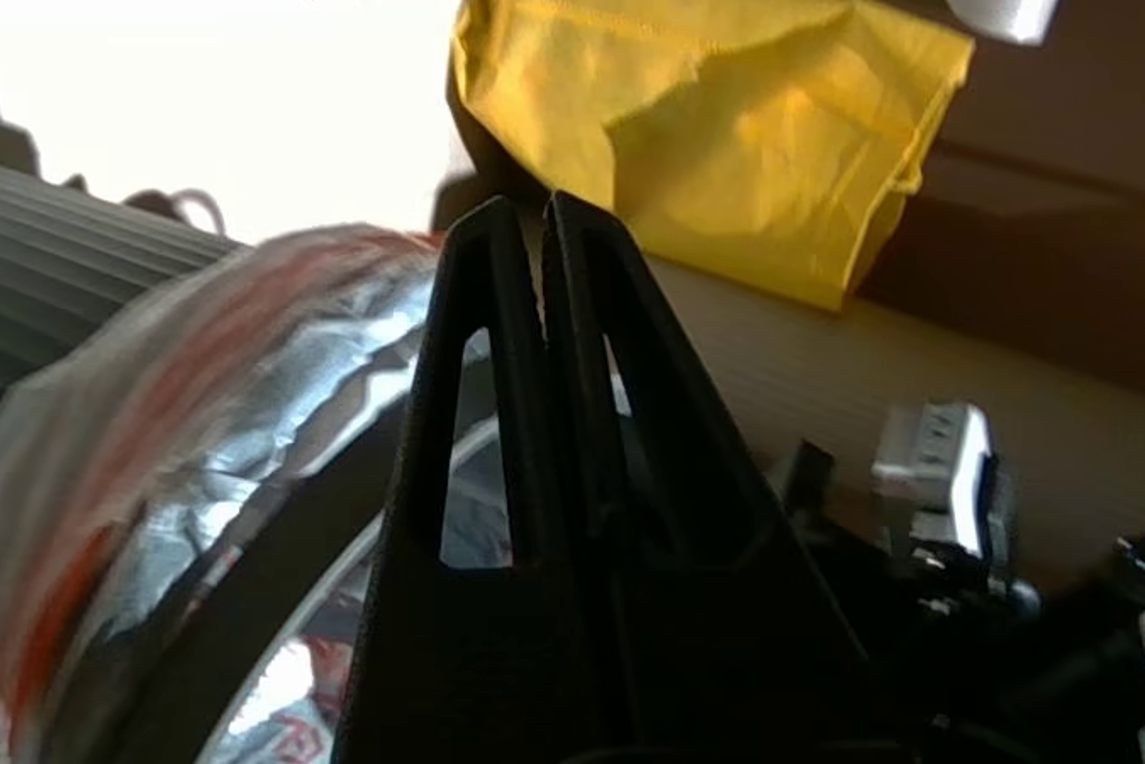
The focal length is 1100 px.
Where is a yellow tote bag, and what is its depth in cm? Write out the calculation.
Position in the image: (708, 101)
Edges: (455, 23), (920, 179)
Size in the image = √((920 − 455)² + (179 − 23)²) = 490 px
Real size ≈ 34.5 cm
Distance from the camera = focal length × real size / size in the image = 1100 × 34.5 / 490 = 77.4 cm
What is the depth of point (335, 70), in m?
0.708
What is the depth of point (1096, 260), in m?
0.933
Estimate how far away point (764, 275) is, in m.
0.800
